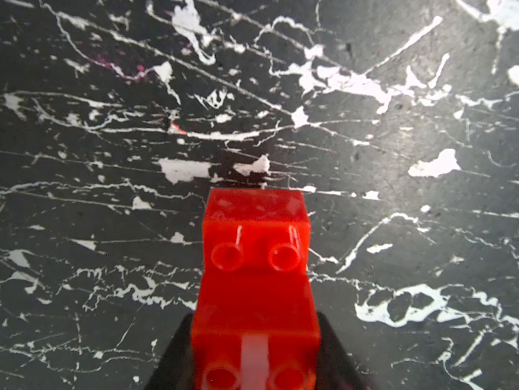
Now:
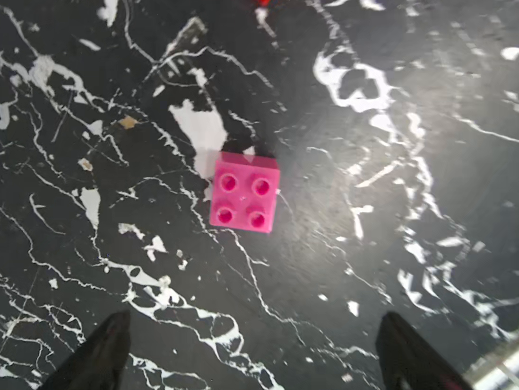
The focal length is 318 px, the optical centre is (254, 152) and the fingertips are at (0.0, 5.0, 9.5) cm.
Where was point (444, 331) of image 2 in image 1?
out of view
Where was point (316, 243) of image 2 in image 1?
out of view
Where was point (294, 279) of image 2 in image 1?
out of view
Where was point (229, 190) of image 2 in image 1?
out of view
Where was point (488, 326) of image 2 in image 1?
out of view
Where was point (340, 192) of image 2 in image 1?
[441, 376]
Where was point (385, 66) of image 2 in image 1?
[424, 278]
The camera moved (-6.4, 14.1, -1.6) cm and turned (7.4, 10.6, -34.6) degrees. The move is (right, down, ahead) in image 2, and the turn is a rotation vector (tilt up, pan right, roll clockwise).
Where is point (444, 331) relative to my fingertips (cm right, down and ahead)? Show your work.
In image 1: out of view, so can't triangulate
Estimated depth ≈ 19.7 cm
Right of the camera ≈ 11.8 cm
Down from the camera ≈ 10.4 cm
Offset = (right, down, depth) - fingertips = (11.8, 10.4, 19.7) - (0.0, 5.0, 9.5) = (11.8, 5.4, 10.2) cm
Would the fingertips close on that exact spot? no
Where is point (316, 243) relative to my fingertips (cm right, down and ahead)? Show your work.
In image 1: out of view, so can't triangulate
Estimated depth ≈ 18.4 cm
Right of the camera ≈ 3.6 cm
Down from the camera ≈ 5.0 cm
Offset = (right, down, depth) - fingertips = (3.6, 5.0, 18.4) - (0.0, 5.0, 9.5) = (3.6, 0.0, 8.9) cm
Would the fingertips close on that exact spot? no
